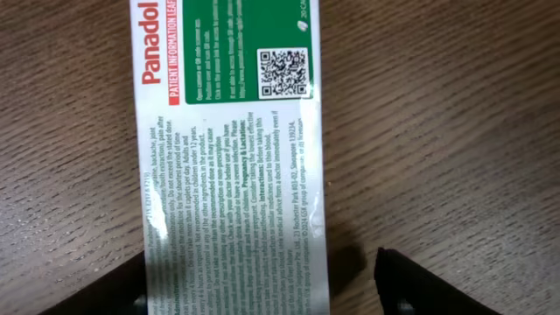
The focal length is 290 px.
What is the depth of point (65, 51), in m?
0.10
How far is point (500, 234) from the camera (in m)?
0.11
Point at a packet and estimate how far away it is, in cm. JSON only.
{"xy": [226, 52], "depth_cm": 7.5}
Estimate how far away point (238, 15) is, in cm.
7.5
